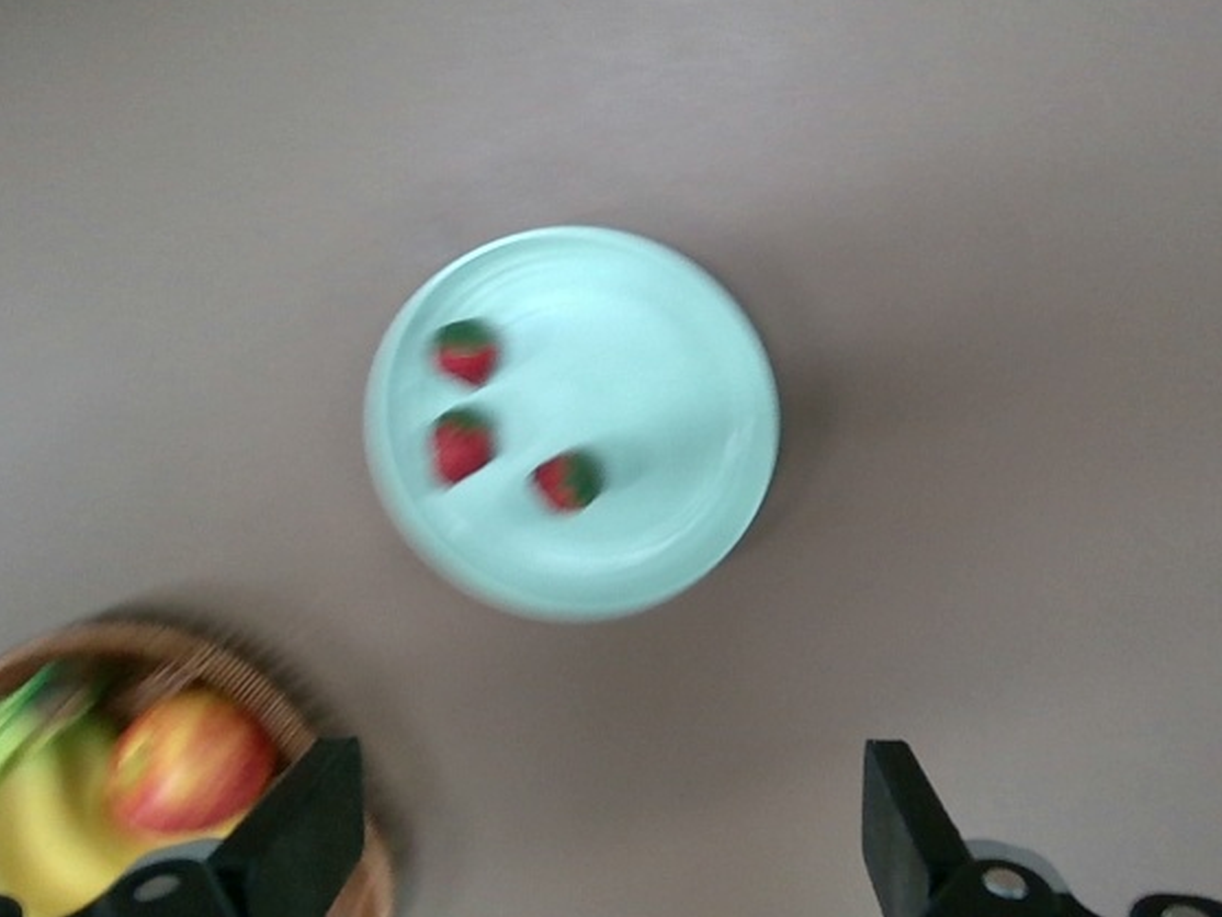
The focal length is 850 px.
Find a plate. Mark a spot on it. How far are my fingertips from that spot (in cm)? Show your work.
Where the fingertips would meet: at (616, 758), depth ≈ 16.4 cm
Plate: at (635, 363), depth ≈ 42.6 cm
Forward = object depth − fingertip depth = 42.6 − 16.4 = 26.2 cm
Right of the fingertips ≈ -0.7 cm
Down from the fingertips ≈ -9.9 cm
Total distance = √(forward² + right² + down²) = √(26.2² + (-0.7)² + (-9.9)²) = 28.0 cm
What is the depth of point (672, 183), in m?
0.406
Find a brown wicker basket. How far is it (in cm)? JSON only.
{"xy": [163, 657], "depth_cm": 46.0}
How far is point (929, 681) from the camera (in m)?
0.480
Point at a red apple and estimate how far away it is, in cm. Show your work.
Location: (191, 762)
Edges: (154, 704), (215, 825)
Apparent size = √((215 − 154)² + (825 − 704)²) = 136 px
Physical size ≈ 7.2 cm
Distance from the camera = focal length × physical size ÷ apparent size = 850 × 7.2 ÷ 136 = 45.0 cm
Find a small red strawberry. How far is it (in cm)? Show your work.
Location: (466, 345)
Edges: (435, 352), (496, 352)
Apparent size = 496 − 435 = 61 px
Physical size ≈ 2.9 cm
Distance from the camera = focal length × physical size ÷ apparent size = 850 × 2.9 ÷ 61 = 40.4 cm
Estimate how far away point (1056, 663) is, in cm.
47.6
